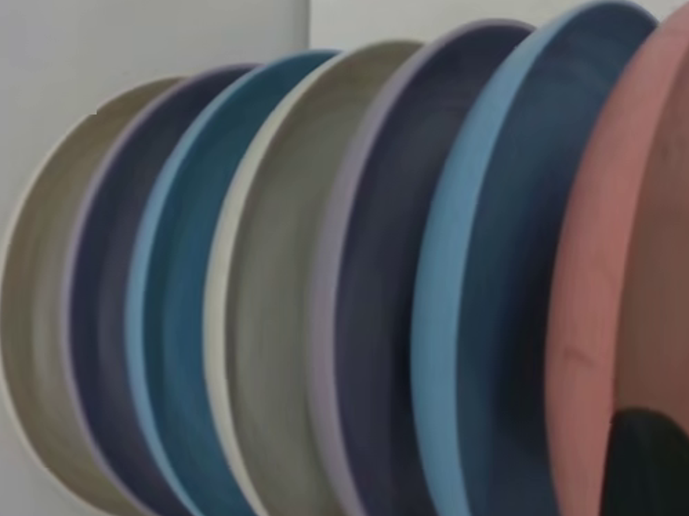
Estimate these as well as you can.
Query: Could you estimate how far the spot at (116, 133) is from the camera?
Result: Around 0.331 m.
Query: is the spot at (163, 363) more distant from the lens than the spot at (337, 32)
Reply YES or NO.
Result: NO.
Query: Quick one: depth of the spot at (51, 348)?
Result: Around 0.317 m.
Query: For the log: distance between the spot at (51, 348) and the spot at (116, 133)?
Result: Around 0.085 m.
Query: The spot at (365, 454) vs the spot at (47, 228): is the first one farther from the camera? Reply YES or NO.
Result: NO.
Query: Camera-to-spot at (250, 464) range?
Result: Around 0.251 m.
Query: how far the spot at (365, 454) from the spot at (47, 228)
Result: Around 0.156 m.
